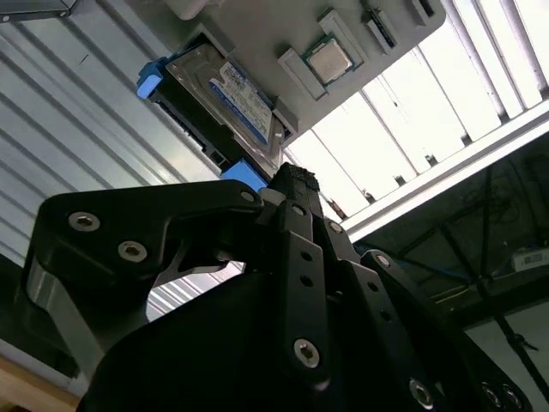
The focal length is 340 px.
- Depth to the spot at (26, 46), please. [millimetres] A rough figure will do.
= 335
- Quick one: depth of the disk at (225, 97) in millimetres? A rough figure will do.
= 237
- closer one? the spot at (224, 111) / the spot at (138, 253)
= spot at (138, 253)
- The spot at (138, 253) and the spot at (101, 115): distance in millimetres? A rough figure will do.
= 353
